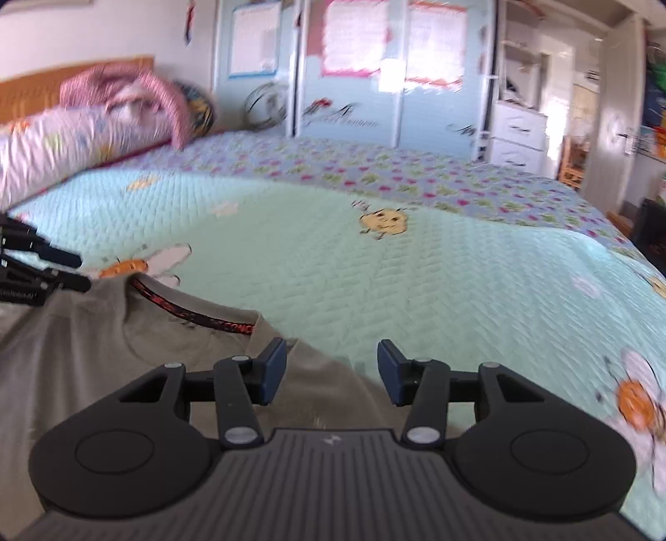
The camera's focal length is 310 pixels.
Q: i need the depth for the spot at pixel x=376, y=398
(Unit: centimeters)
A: 18.9 cm, roughly.
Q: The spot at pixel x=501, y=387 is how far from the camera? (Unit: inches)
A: Approximately 3.0 in.
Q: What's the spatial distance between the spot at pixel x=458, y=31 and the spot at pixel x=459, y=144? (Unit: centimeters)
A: About 79.7 cm apart.
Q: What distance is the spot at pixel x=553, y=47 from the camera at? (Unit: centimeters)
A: About 158.5 cm from the camera.
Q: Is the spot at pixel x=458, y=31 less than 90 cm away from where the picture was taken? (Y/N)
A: N
